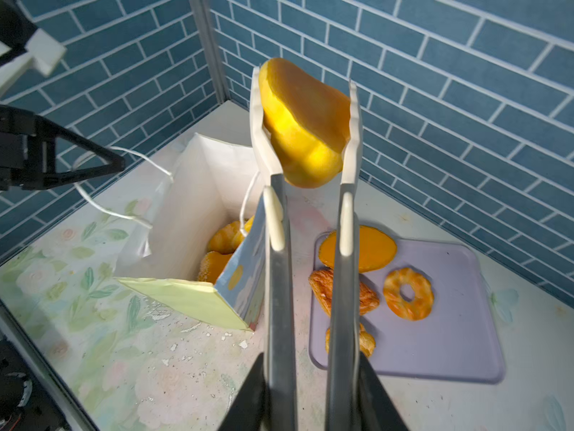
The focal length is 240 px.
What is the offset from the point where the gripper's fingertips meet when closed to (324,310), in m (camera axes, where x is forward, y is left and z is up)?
(0.381, -0.069, -0.124)

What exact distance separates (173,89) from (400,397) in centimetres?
89.7

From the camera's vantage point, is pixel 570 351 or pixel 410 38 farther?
pixel 570 351

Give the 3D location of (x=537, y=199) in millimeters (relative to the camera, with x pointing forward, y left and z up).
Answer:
(406, -459, 29)

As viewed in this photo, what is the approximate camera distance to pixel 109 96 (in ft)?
2.054

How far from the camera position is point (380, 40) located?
0.438 m

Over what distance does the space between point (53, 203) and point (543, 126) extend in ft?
3.275

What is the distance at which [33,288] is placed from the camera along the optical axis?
21.59 inches

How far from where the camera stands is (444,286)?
0.512 meters

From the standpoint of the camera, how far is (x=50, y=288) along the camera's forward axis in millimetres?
547

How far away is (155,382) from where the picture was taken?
451 mm

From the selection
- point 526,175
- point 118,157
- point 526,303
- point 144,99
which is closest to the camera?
point 118,157

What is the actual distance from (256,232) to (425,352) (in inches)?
16.30

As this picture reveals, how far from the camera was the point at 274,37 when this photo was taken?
0.593 meters

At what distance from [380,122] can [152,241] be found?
19.12 inches

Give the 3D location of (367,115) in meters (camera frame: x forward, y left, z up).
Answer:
(0.543, -0.186, 0.210)

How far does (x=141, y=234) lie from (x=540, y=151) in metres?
0.596

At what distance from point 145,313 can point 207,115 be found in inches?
22.06

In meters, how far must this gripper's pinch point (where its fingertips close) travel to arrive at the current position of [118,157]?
0.310

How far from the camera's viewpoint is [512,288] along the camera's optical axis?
507mm

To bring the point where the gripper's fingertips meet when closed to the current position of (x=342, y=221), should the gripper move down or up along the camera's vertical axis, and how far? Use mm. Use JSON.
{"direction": "up", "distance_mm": 52}

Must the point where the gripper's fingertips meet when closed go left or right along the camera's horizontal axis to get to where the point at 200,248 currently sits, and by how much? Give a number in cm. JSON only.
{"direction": "left", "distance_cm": 16.3}

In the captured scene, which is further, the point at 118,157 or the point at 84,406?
the point at 84,406

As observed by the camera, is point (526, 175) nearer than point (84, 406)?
Yes

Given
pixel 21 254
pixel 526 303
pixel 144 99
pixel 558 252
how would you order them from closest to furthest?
pixel 558 252 → pixel 526 303 → pixel 21 254 → pixel 144 99

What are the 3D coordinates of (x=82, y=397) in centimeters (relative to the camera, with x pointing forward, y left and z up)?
(44.8, 35.8, -29.9)

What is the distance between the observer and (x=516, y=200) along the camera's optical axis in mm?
431
